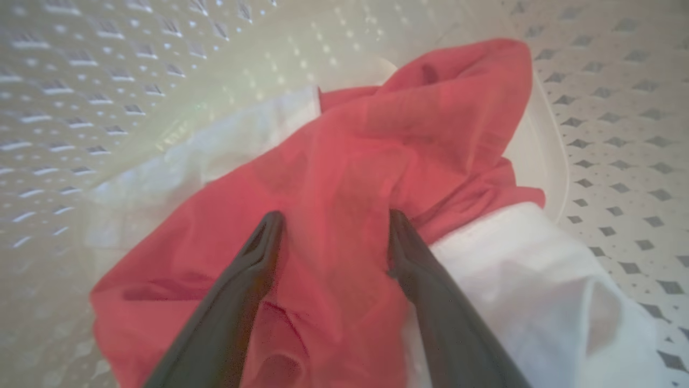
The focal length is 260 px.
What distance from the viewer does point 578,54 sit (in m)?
0.163

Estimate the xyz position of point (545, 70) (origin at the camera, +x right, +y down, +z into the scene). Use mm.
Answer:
(132, -74, 165)

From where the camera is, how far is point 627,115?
0.581ft

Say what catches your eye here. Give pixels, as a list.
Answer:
- red clothing [366,150]

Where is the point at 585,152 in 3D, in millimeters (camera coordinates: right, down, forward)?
(178, -24, 184)

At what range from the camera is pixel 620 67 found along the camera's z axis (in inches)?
6.63

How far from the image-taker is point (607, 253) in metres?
0.202

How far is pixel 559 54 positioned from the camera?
16.2cm

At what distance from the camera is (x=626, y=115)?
17.7 cm

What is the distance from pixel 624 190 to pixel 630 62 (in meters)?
0.093

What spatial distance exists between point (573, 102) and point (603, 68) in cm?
2.9

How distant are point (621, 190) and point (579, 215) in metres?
0.036

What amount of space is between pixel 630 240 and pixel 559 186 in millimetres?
84

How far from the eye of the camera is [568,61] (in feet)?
0.536

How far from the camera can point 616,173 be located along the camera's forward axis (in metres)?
0.188
